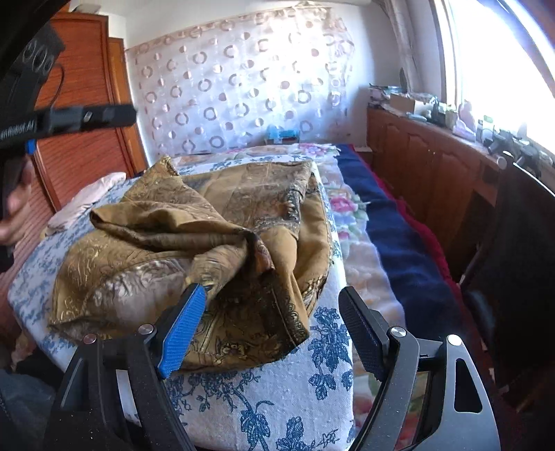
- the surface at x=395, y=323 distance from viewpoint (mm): 357
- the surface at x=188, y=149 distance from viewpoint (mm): 2092
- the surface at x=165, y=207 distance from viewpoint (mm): 231
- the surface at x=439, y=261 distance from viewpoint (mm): 452
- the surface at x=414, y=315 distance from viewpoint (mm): 357
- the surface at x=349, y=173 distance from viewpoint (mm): 967
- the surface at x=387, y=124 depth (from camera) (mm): 1448
